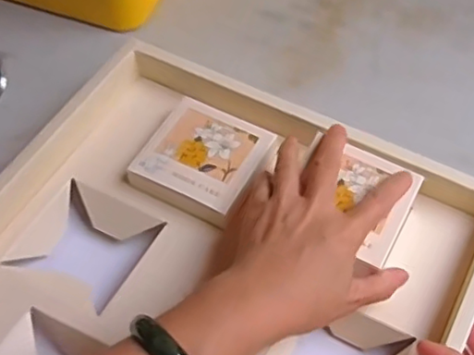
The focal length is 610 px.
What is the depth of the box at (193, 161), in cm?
48.1
